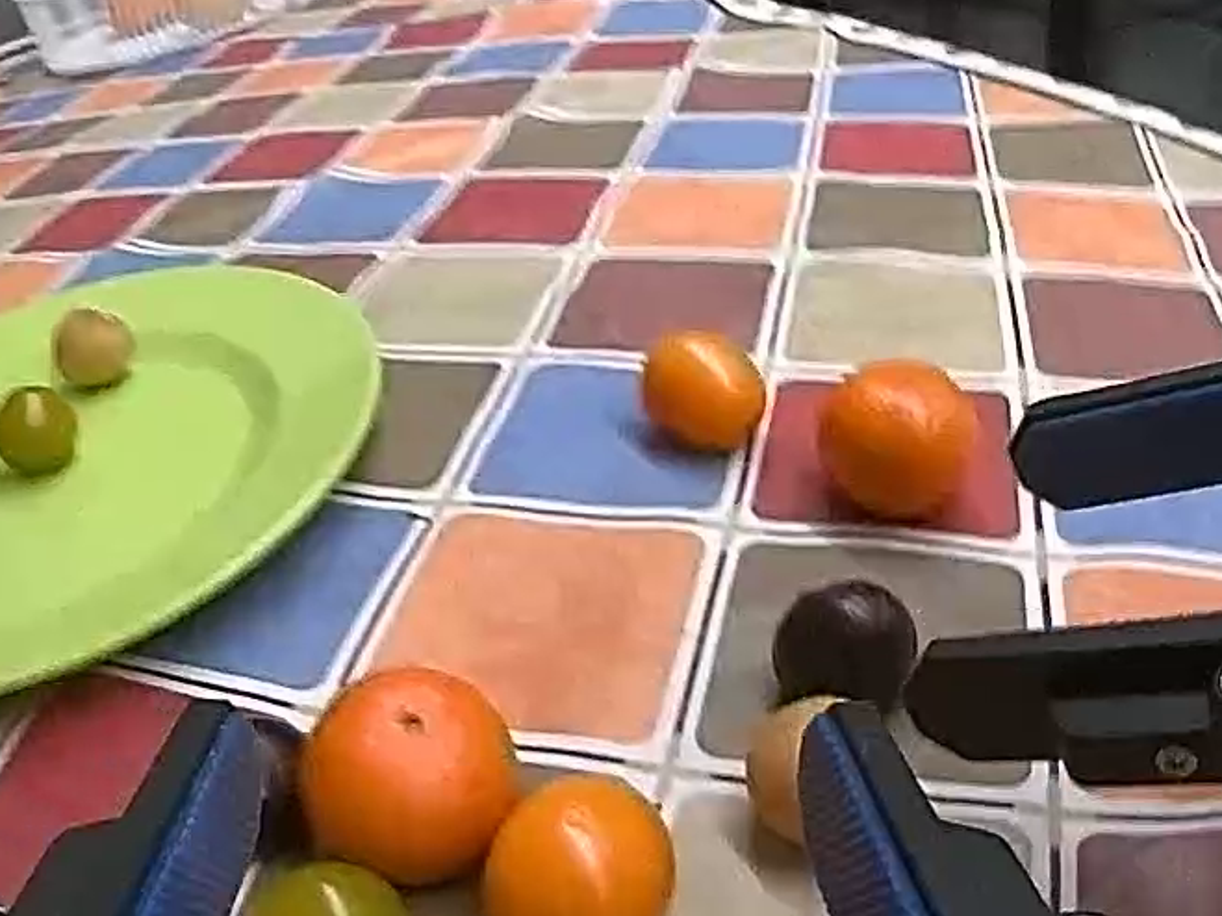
- lens-to-smaller orange at (700, 388) distance: 0.295 m
- the smaller orange at (700, 388) aperture needed: 0.033 m
- true distance the smaller orange at (700, 388) to the dark fruit at (842, 640): 0.096 m
